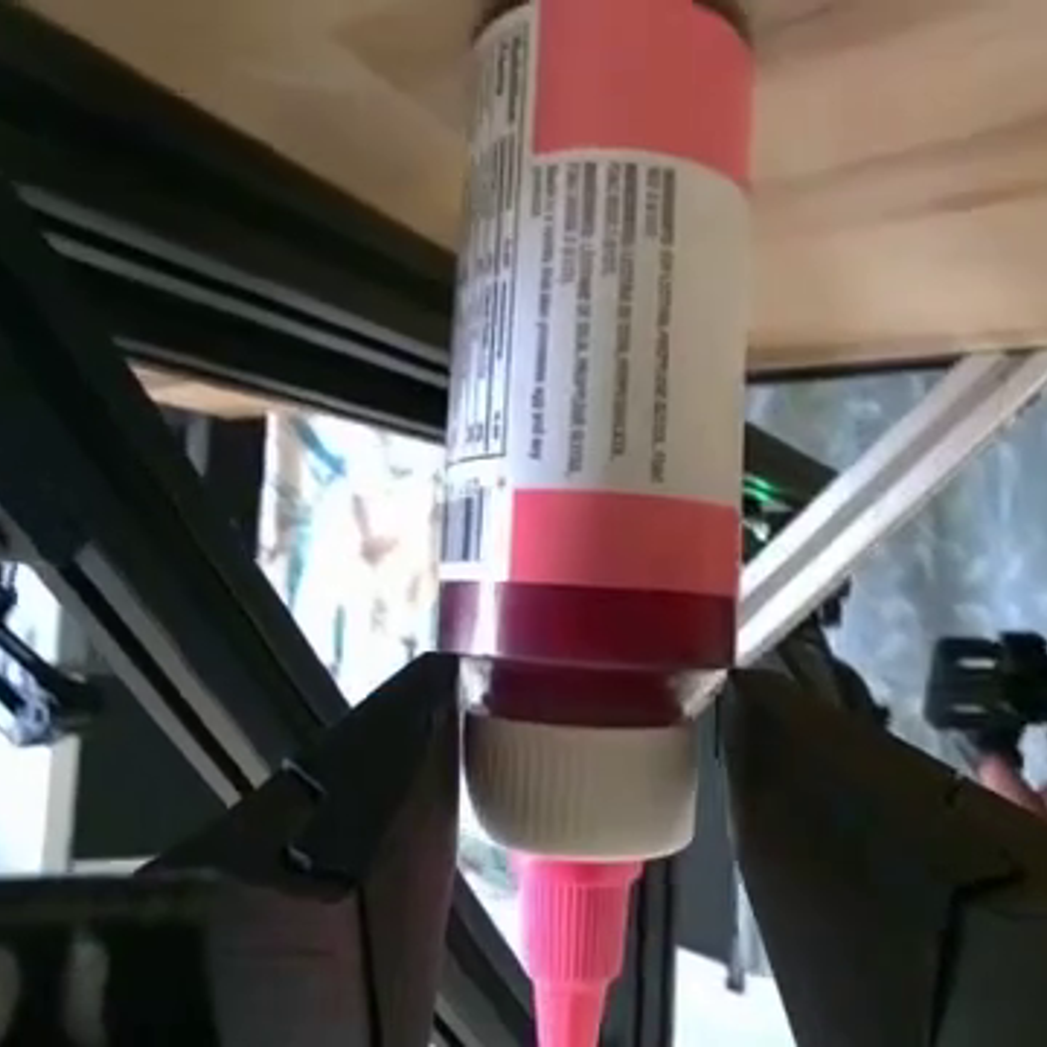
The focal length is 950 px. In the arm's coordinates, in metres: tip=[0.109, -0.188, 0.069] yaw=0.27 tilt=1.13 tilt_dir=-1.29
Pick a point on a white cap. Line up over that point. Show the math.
White cap: at (577, 783)
Going straight down, the gripper lands at: (601, 696)
Error right in the image ≈ -0.004 m
Error up in the image ≈ 0.009 m, ignoring height (the point only appears below the landing spot because of the viewpoint)
Image right, in the arm's axes = (cos(yaw), sin(yaw)) = (cos(0.27), sin(0.27)) = (0.964, 0.267)
Image up, in the arm's axes = (-sin(yaw), cos(yaw)) = (-0.267, 0.964)
Move = error right * image right + error up * image up = -0.004 * (0.964, 0.267) + 0.009 * (-0.267, 0.964) = (-0.006, 0.008) m
Target = tip + move = (0.109, -0.188) + (-0.006, 0.008) = (0.103, -0.180) m
Length of the move = sqrt((-0.006)^2 + 0.008^2) = 0.010 m
Lined up already (within 0.02 m)? 0.010 < 0.02, so yes
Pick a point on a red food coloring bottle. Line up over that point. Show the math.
Red food coloring bottle: at (612, 321)
Going straight down, the gripper lands at: (601, 696)
Error right in the image ≈ 0.002 m
Error up in the image ≈ 0.011 m
Image right, in the arm's axes = (cos(yaw), sin(yaw)) = (cos(0.27), sin(0.27)) = (0.964, 0.267)
Image up, in the arm's axes = (-sin(yaw), cos(yaw)) = (-0.267, 0.964)
Move = error right * image right + error up * image up = 0.002 * (0.964, 0.267) + 0.011 * (-0.267, 0.964) = (-0.001, 0.011) m
Target = tip + move = (0.109, -0.188) + (-0.001, 0.011) = (0.108, -0.177) m
Length of the move = sqrt((-0.001)^2 + 0.011^2) = 0.011 m
Lined up already (within 0.02 m)? 0.011 < 0.02, so yes
